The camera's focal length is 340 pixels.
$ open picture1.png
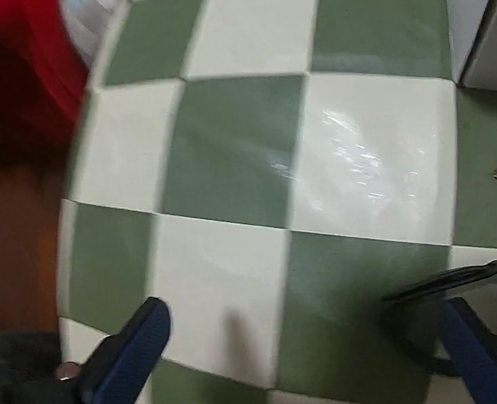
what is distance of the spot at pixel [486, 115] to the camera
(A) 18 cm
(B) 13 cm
B

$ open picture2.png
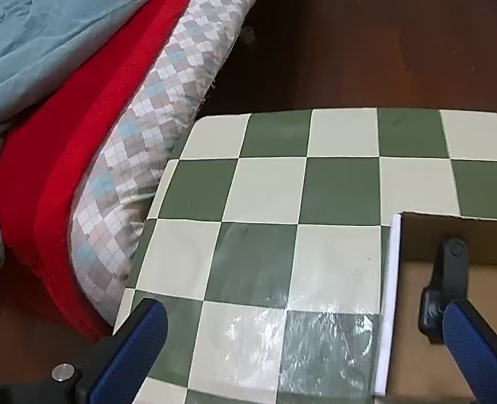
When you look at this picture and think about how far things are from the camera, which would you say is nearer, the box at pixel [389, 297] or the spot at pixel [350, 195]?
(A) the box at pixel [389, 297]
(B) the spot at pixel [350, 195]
A

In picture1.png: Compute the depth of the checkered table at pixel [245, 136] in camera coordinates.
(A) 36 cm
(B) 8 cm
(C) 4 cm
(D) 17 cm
D

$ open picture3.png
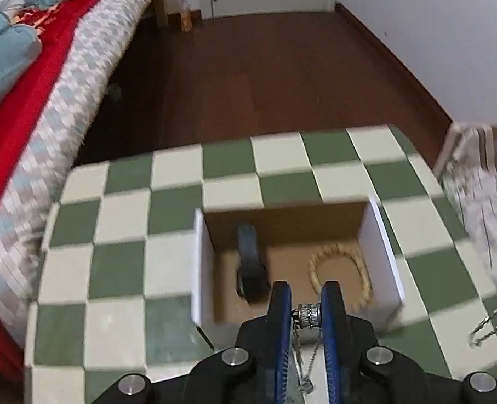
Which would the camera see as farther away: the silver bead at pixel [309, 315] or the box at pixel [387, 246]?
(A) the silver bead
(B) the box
B

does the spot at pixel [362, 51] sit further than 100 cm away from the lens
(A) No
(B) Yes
B

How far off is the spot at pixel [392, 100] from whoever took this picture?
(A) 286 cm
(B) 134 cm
B

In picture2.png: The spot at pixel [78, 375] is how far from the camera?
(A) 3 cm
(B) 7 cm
B

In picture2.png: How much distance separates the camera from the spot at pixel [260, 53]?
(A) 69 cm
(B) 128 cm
B

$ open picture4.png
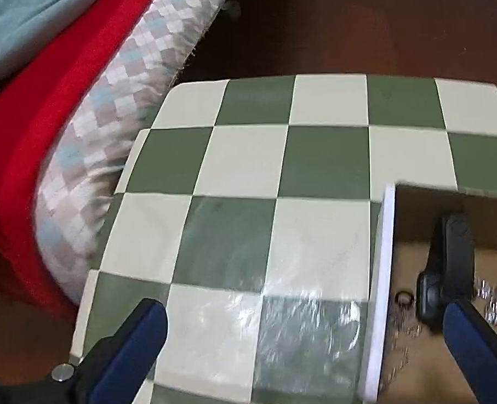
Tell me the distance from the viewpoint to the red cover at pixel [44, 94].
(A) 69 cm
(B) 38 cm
B

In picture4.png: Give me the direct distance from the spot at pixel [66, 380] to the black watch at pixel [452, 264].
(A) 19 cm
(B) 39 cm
A

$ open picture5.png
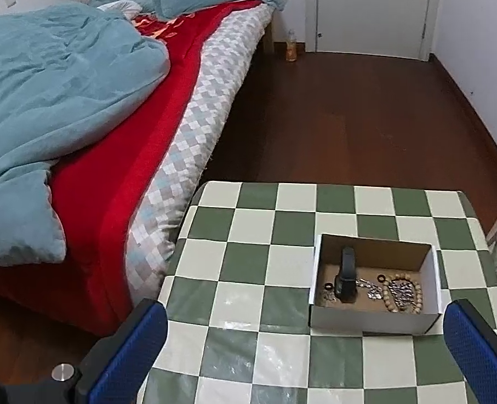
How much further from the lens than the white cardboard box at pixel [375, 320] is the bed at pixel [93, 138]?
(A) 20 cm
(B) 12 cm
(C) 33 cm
C

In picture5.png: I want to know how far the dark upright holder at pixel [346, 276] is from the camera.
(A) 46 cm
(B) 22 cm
A

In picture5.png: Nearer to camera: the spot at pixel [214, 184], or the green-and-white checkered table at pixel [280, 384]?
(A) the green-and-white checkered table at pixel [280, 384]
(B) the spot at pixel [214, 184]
A

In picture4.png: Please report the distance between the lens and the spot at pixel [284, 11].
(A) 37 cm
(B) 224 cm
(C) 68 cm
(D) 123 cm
D

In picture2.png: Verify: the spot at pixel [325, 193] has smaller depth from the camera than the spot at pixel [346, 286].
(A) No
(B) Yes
A

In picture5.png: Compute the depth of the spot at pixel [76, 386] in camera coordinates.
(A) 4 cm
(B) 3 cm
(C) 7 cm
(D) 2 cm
C

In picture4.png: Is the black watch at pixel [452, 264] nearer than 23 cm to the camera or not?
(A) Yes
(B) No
A

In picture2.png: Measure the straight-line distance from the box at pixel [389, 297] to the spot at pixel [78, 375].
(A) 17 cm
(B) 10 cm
A

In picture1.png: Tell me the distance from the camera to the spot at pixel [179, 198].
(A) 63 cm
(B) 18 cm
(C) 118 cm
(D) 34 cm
B

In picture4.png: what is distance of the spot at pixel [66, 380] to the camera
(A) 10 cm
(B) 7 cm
B

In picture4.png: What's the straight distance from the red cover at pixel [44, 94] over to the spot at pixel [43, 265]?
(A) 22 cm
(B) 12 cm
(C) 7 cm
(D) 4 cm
A

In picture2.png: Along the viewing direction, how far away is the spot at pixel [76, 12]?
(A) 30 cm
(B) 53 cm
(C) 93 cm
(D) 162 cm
B

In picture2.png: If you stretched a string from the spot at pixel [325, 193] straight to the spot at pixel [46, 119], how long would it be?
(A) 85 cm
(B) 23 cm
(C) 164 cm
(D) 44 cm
D

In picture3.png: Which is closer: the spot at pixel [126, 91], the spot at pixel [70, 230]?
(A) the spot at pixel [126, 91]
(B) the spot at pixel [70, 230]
B

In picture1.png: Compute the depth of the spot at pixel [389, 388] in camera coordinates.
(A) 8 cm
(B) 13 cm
B

